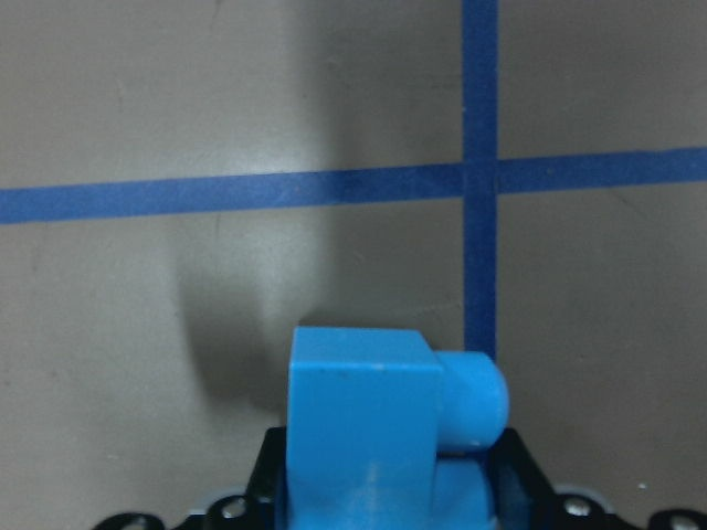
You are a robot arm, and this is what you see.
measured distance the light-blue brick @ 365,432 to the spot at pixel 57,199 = 10.8 centimeters
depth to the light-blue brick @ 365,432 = 11.9 centimeters
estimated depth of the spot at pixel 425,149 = 14.6 centimeters
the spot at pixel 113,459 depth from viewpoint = 16.3 centimeters
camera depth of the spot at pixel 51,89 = 14.0 centimeters
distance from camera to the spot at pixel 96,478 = 16.4 centimeters
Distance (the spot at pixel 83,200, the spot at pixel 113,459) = 8.2 centimeters
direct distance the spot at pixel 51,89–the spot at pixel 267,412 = 11.1 centimeters
